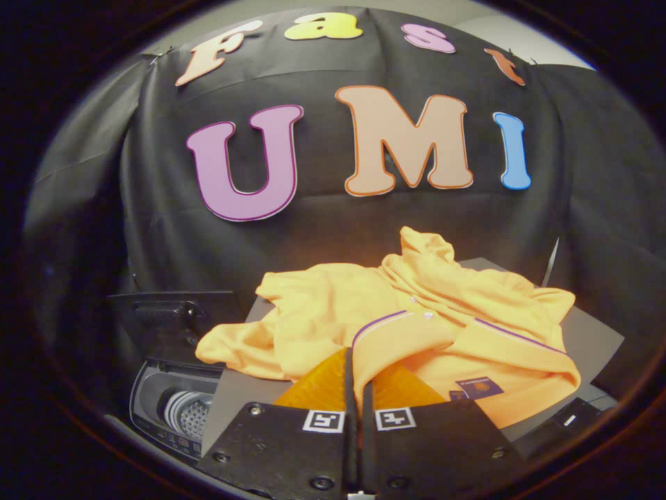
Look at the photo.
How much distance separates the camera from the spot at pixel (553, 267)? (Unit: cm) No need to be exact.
60
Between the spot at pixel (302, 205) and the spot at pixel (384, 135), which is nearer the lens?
spot at pixel (384, 135)
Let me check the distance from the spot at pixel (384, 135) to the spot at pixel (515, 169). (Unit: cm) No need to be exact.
39
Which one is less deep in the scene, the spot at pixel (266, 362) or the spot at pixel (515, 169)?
spot at pixel (266, 362)
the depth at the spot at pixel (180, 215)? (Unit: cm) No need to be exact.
50
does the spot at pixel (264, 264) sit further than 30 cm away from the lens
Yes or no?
Yes.
